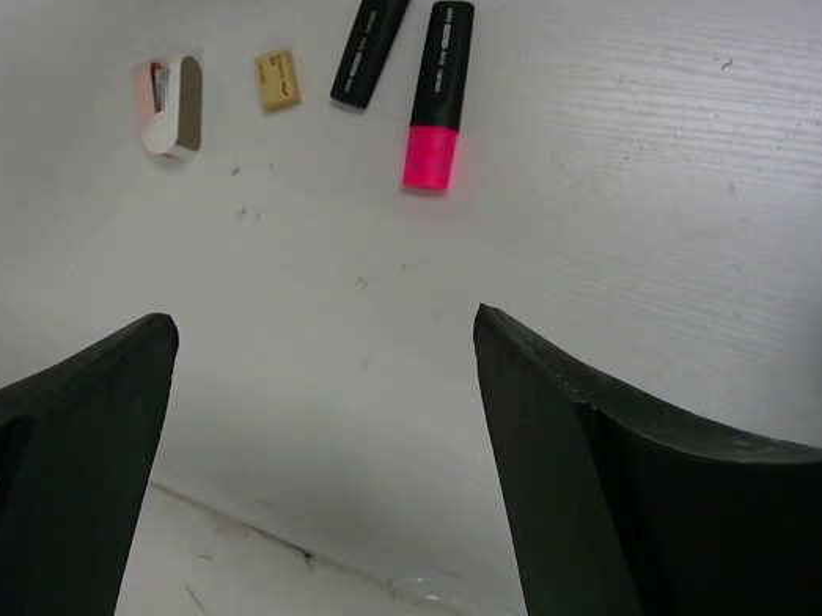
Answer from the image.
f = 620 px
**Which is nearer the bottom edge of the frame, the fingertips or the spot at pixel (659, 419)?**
the spot at pixel (659, 419)

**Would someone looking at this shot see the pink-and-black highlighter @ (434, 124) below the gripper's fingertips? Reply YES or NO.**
NO

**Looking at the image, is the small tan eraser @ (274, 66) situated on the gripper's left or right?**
left

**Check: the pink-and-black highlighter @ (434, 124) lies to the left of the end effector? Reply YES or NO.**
NO

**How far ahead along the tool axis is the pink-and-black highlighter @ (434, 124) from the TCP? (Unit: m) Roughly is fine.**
0.18 meters

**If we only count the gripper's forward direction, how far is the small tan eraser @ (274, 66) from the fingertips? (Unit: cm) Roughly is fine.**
24 centimeters

